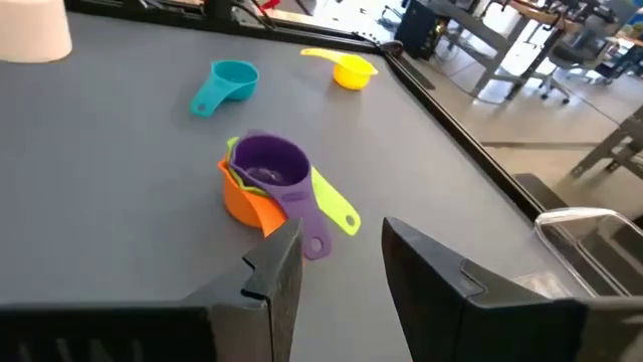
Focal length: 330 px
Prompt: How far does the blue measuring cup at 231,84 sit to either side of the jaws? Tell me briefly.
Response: Probably 5.0 in to the left.

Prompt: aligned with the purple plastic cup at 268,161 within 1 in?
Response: No.

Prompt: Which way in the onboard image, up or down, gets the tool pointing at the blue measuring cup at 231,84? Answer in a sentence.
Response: Move the hand up.

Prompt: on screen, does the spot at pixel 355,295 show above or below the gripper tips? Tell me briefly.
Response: In the frame, the spot at pixel 355,295 is below the gripper tips.

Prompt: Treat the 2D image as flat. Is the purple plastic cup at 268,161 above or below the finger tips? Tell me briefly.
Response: The purple plastic cup at 268,161 appears above the finger tips in the 2D image.

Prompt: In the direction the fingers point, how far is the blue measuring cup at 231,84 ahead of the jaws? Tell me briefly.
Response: Around 13.8 in forward.

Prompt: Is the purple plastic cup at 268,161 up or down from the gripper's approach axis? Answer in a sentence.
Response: You'd move down.

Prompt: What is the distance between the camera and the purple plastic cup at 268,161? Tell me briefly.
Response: About 13.4 in.

